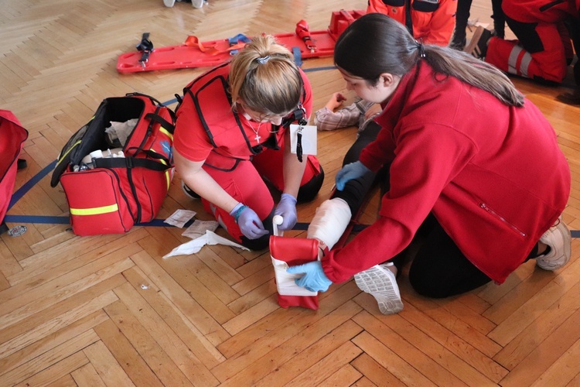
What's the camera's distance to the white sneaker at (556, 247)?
~2.38 m.

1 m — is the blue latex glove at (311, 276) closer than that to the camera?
No.

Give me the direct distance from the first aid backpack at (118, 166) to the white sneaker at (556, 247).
~1.54 m.

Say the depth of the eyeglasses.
~2.22 m.

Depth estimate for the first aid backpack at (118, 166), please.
~2.68 m.

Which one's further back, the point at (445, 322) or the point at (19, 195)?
The point at (19, 195).

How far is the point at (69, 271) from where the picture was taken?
~2.62 m.

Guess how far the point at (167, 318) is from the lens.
~2.42 m.

